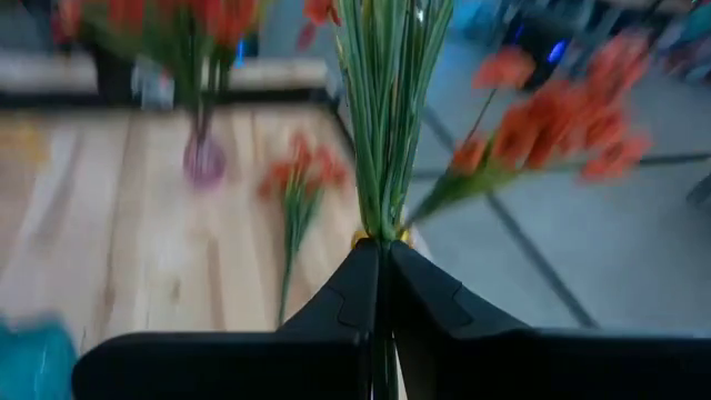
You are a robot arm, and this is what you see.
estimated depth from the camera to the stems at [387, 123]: 0.114 m.
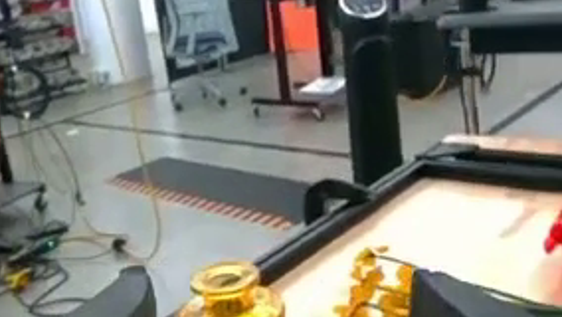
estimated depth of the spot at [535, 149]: 0.838 m.
